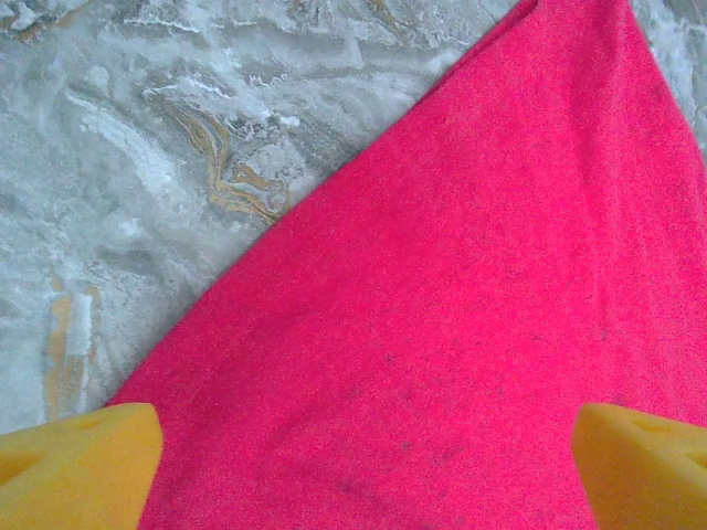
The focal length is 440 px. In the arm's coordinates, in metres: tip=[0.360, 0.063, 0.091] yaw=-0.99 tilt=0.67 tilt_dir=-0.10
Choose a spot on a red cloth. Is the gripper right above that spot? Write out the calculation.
Red cloth: pixel (389, 369)
Spot straight below the gripper: (275, 371)
Error right in the picture ≈ 0.048 m
Error up in the picture ≈ -0.003 m
Picture right, in the arm's axes = (cos(yaw), sin(yaw)) = (cos(-0.99), sin(-0.99)) = (0.549, -0.836)
Picture up, in the arm's axes = (-sin(yaw), cos(yaw)) = (0.836, 0.549)
Move = error right × picture right + error up × picture up = 0.048 × (0.549, -0.836) + (-0.003) × (0.836, 0.549) = (0.024, -0.042) m
Target = tip + move = (0.360, 0.063) + (0.024, -0.042) = (0.384, 0.021) m
Length of the move = √(0.024² + (-0.042)²) = 0.048 m
Lined up (within 0.02 m)? 0.048 ≥ 0.02, so no
